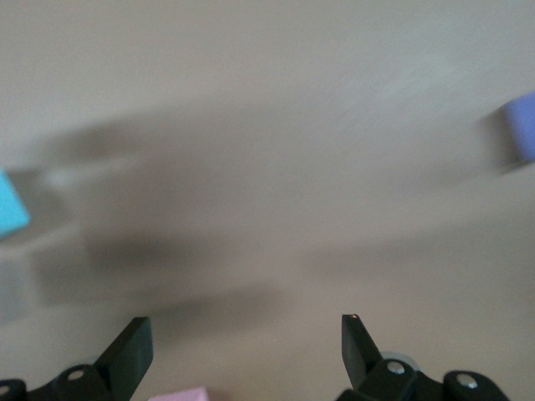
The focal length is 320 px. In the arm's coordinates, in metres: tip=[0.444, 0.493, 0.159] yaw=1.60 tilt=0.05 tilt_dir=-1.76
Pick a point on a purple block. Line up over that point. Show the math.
Purple block: pixel (519, 110)
Where the gripper would land: (264, 243)
Offset right in the picture ≈ 0.243 m
Offset up in the picture ≈ 0.128 m
Picture right, in the arm's axes = (cos(yaw), sin(yaw)) = (cos(1.60), sin(1.60)) = (-0.029, 1.000)
Picture up, in the arm's axes = (-sin(yaw), cos(yaw)) = (-1.000, -0.029)
Move = offset right · picture right + offset up · picture up = 0.243 · (-0.029, 1.000) + 0.128 · (-1.000, -0.029) = (-0.135, 0.239) m
New position = tip + move = (0.444, 0.493) + (-0.135, 0.239) = (0.309, 0.732) m
Length of the move = √((-0.135)² + 0.239²) = 0.274 m
Lined up before moving (within 0.02 m)? 0.274 ≥ 0.02, so no
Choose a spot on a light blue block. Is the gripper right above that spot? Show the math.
Light blue block: pixel (13, 213)
Where the gripper would land: (264, 243)
Offset right in the picture ≈ -0.222 m
Offset up in the picture ≈ 0.038 m
Picture right, in the arm's axes = (cos(yaw), sin(yaw)) = (cos(1.60), sin(1.60)) = (-0.029, 1.000)
Picture up, in the arm's axes = (-sin(yaw), cos(yaw)) = (-1.000, -0.029)
Move = offset right · picture right + offset up · picture up = -0.222 · (-0.029, 1.000) + 0.038 · (-1.000, -0.029) = (-0.032, -0.223) m
New position = tip + move = (0.444, 0.493) + (-0.032, -0.223) = (0.412, 0.270) m
Length of the move = √((-0.032)² + (-0.223)²) = 0.225 m
Lined up (within 0.02 m)? 0.225 ≥ 0.02, so no
